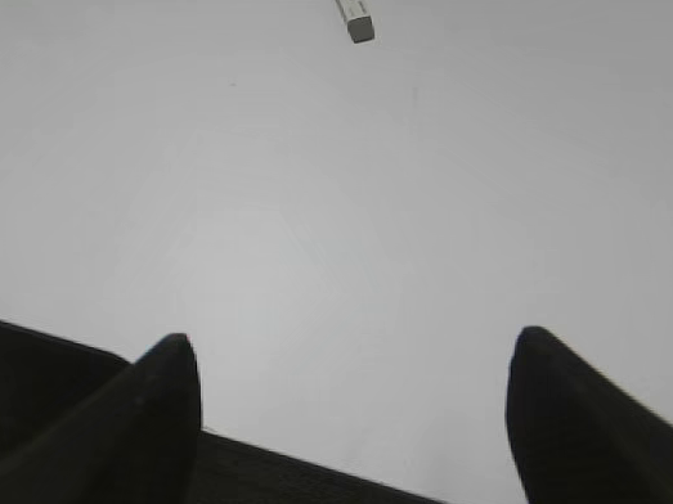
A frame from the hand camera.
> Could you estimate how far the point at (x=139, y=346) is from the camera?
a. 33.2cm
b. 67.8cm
a.
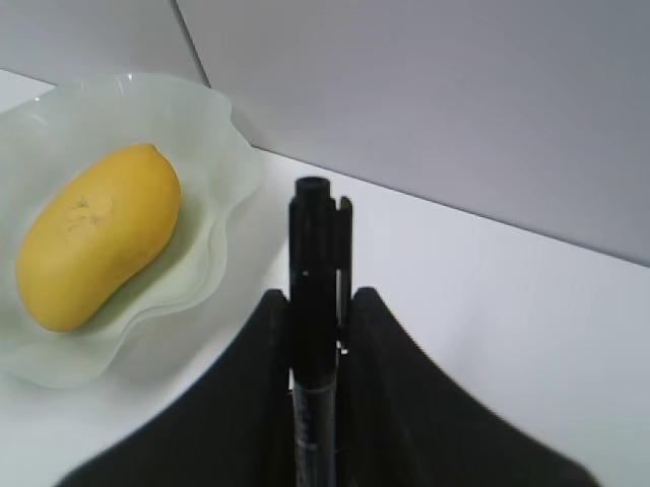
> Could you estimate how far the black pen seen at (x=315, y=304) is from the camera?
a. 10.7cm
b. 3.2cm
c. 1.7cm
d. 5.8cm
a.
